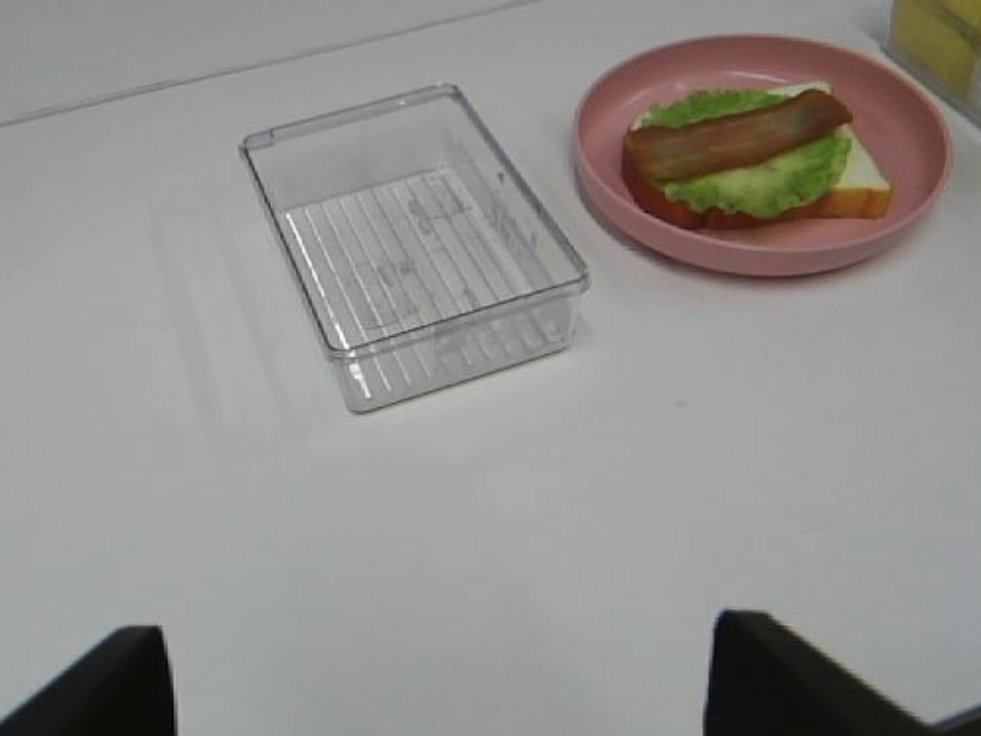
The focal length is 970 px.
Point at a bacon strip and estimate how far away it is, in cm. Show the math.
Location: (741, 139)
Endpoints: (631, 161), (847, 111)
Size in the image = √((847 - 631)² + (161 - 111)²) = 222 px
Actual size ≈ 12.5 cm
Distance from the camera = focal length × actual size / size in the image = 970 × 12.5 / 222 = 54.6 cm
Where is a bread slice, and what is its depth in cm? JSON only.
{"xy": [863, 192], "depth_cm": 53.4}
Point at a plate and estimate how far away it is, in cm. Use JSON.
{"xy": [899, 123], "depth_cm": 57.6}
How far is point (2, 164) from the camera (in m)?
0.63
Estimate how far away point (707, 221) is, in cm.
53.7
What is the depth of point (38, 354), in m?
0.52
